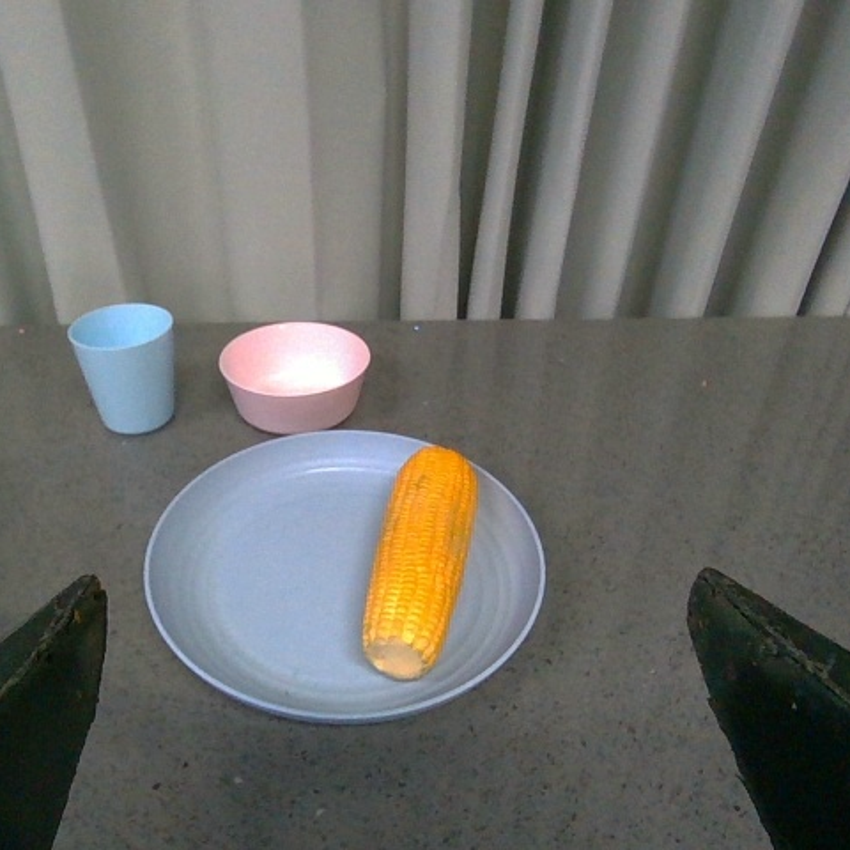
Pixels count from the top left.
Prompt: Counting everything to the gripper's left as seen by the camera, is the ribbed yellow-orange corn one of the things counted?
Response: no

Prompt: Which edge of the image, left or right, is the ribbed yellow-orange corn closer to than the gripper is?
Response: right

